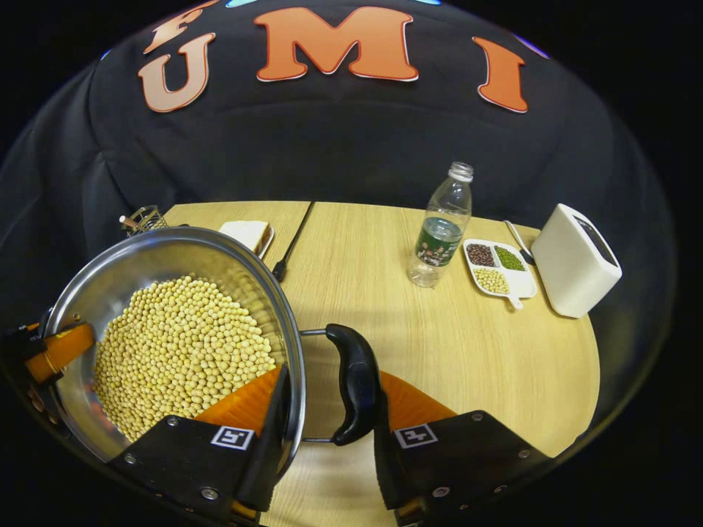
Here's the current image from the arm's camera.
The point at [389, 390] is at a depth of 97 millimetres.
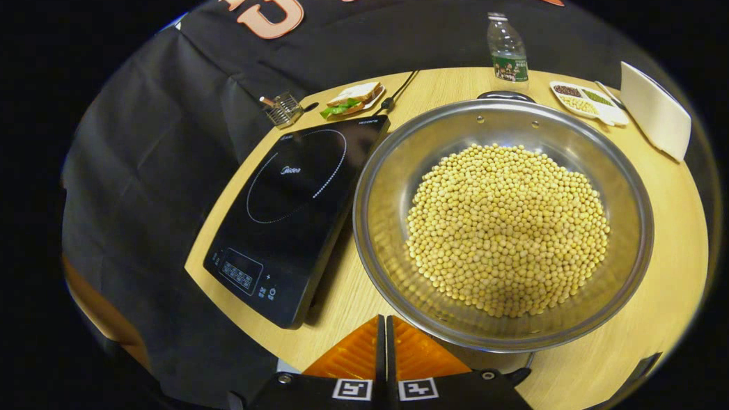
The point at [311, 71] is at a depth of 678 millimetres.
